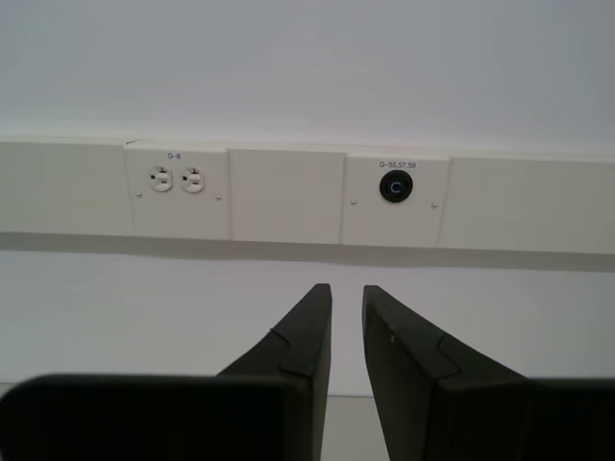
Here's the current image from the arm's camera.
Question: Could you tell me whether the round port @ 396,182 would fit into a gap 2 cm wide? Yes or no?
Answer: no

